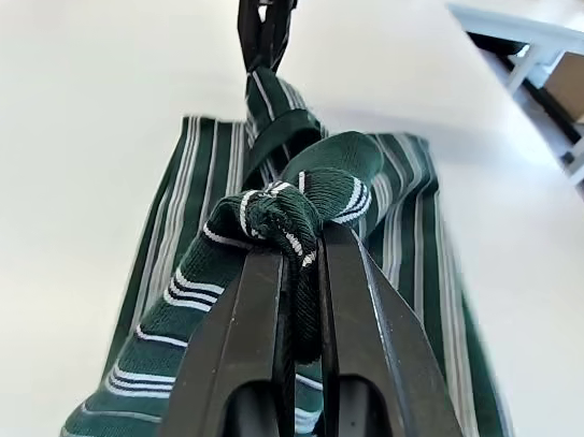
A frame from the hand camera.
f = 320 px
Q: If you measured straight from the T-shirt at (284, 216) to pixel (269, 302) with a ruler, what would you get in centimeters?
A: 2.5 centimetres
Q: Work out how far pixel (472, 366) is from the camera's viewpoint. Answer in centimeters.
A: 18.8 centimetres
Q: What's the straight distance from pixel (176, 119) over to pixel (122, 304) in centimeters?
A: 18.8 centimetres
Q: distance camera pixel (122, 304)
Answer in centimeters.
A: 18.9 centimetres
Q: Is the T-shirt at (284, 216) in excess of 10 centimetres from the lens? (Y/N)
A: N
Q: Distance of pixel (269, 302) from the lens in centimeters?
A: 6.3 centimetres
